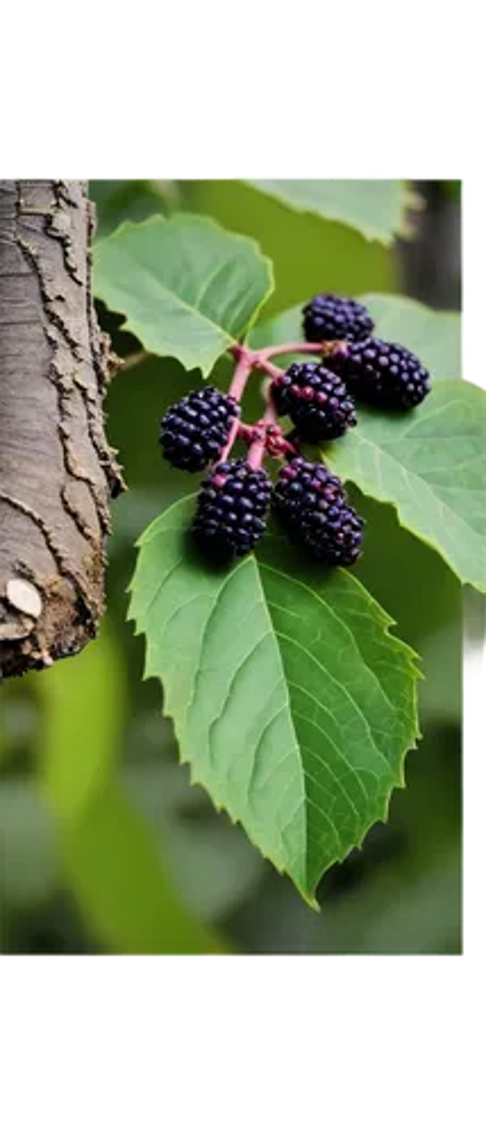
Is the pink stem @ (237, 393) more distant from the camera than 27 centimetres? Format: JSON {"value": true}
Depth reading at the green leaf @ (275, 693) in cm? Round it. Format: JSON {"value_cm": 43}
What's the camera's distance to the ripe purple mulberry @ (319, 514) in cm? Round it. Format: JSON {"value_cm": 42}
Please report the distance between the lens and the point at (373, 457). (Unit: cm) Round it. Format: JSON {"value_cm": 44}
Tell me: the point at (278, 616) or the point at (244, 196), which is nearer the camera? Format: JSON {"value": "point at (278, 616)"}
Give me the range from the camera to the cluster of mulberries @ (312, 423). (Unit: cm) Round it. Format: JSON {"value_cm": 43}
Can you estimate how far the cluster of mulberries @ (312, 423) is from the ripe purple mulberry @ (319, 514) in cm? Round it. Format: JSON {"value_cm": 2}
